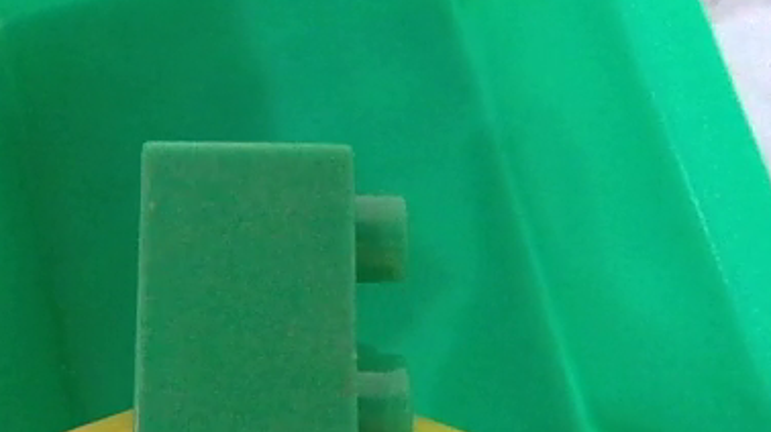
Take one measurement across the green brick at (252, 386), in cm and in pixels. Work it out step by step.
Actual size: about 2.5 cm
Endpoints: (135, 386), (408, 386)
Size in the image = 408 - 135 = 273 px
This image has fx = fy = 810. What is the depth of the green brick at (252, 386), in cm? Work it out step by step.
Depth = focal length * actual size / size in the image = 810 * 2.5 / 273 = 7.4 cm
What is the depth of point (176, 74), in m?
0.176
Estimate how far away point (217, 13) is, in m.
0.177
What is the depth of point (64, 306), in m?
0.171
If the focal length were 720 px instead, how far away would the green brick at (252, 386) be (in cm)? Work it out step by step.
Depth = focal length * actual size / size in the image = 720 * 2.5 / 273 = 6.6 cm
